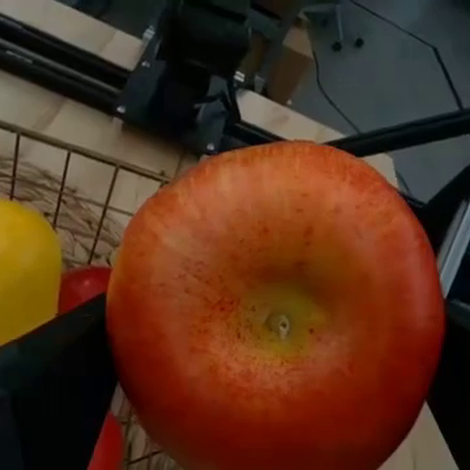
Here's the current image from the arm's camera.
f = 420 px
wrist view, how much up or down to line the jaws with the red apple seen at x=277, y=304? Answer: 1.5 cm up
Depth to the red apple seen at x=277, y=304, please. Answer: 8.2 cm
